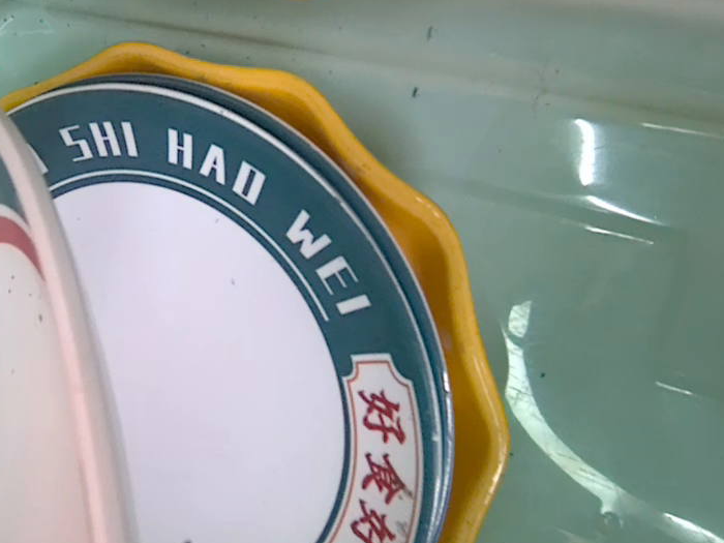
### Need depth of the spot at 221,19 from the camera. [centimeters] Round it. Spell it out.
Twenty-one centimetres.

### Checking: how far is the yellow scalloped plate @ 462,404 from the lettered plate @ 204,384? [centimeters] Round it. Spell it out.
Seven centimetres.

### Depth to the spot at 485,405, please. [centimeters] Round it. Spell it out.
Twenty centimetres.

### How far from the spot at 221,19 is the spot at 342,85? [centimeters] Round it. Spell it out.
Four centimetres.

